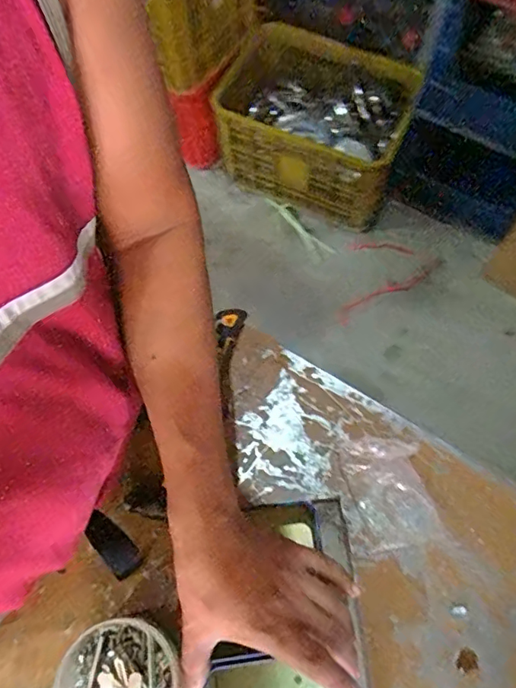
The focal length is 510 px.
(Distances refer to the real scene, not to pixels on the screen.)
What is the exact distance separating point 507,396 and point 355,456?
994mm

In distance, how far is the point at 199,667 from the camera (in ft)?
1.313

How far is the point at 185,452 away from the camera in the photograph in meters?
0.399

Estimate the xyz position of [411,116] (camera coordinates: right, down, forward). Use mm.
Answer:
(444, -658, 1486)

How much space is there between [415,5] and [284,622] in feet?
5.052

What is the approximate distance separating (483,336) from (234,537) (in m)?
1.297

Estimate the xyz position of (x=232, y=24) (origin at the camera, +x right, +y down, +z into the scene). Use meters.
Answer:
(-0.070, -0.873, 1.403)

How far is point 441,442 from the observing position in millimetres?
649

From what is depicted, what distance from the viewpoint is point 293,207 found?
166.1 cm

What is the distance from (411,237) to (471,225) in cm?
17.4

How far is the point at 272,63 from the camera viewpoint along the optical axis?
1.578 m

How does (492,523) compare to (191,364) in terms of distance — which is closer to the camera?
(191,364)

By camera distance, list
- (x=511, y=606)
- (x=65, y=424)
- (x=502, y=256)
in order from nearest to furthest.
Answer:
(x=65, y=424) → (x=511, y=606) → (x=502, y=256)

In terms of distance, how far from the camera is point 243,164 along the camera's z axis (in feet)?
5.350

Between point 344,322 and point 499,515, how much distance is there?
1.090m

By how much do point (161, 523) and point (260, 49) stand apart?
4.872 ft

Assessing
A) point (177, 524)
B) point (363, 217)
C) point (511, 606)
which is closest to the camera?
point (177, 524)

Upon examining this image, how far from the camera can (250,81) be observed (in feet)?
5.044

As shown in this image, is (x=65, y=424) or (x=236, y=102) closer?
(x=65, y=424)

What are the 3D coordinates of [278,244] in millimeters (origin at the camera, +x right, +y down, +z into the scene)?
(70, -331, 1712)

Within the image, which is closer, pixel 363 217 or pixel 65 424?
pixel 65 424

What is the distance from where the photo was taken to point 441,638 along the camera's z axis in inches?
22.57

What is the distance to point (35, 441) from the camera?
32.6 centimetres
